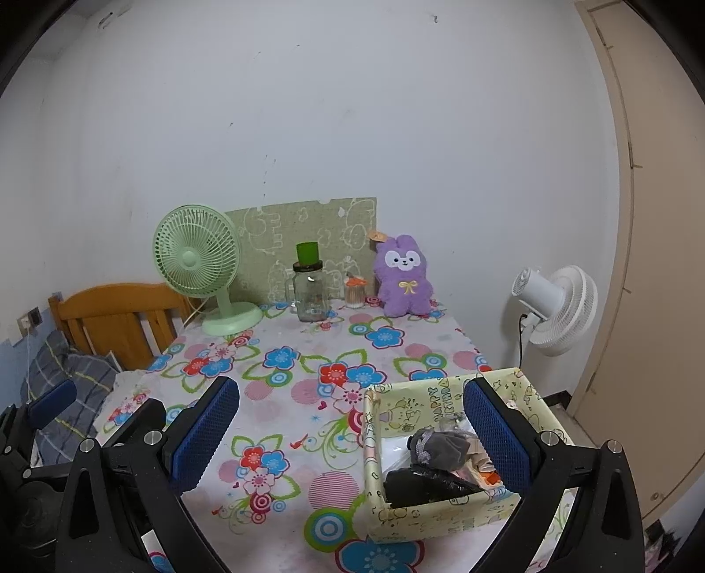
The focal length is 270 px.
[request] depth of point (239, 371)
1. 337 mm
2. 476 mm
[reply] 2.
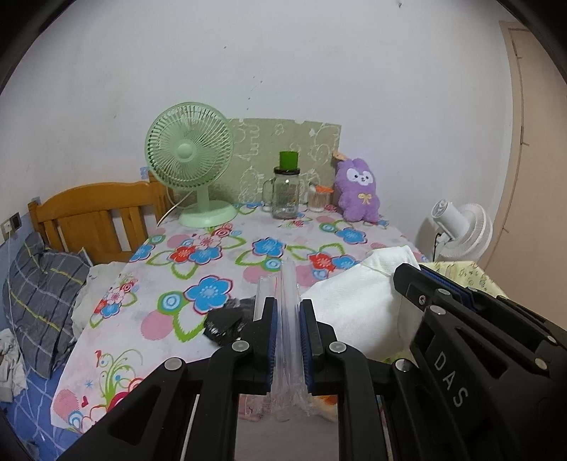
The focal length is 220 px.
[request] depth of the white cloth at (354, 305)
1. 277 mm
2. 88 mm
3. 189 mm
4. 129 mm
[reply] 4.
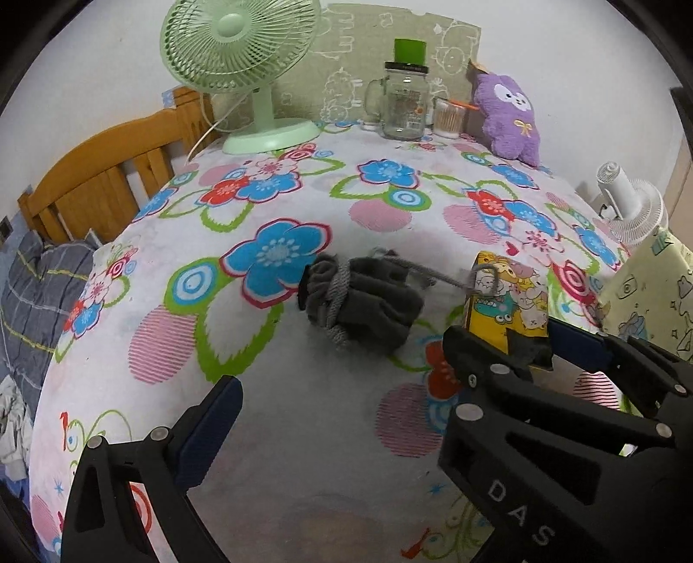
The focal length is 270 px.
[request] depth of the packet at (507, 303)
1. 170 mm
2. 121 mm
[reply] 2.
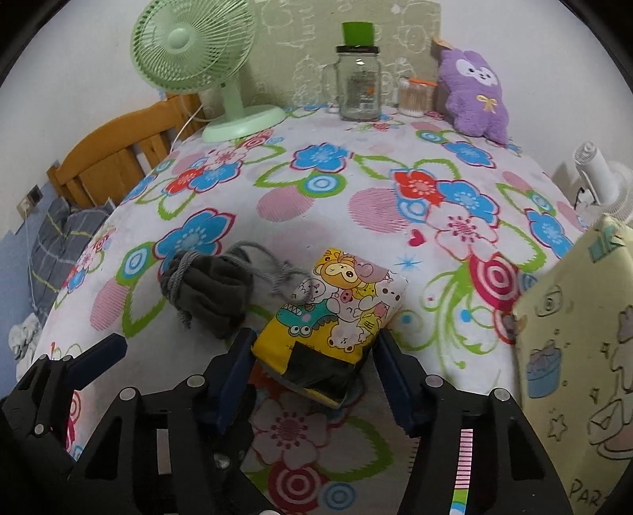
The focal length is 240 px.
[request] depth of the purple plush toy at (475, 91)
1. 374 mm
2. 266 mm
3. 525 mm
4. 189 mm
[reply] 2.
